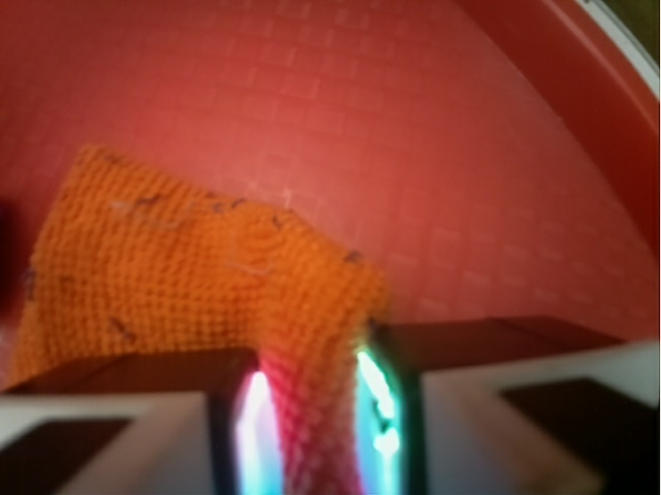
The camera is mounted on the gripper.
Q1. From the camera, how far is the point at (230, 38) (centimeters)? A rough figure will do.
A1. 9 centimeters

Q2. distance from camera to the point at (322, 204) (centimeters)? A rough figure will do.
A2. 8 centimeters

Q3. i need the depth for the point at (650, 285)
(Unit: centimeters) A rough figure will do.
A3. 8 centimeters

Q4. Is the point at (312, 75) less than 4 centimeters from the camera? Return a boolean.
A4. false

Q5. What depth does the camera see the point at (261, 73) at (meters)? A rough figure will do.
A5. 0.09 meters

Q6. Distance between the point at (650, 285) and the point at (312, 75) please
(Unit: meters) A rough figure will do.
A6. 0.11 meters

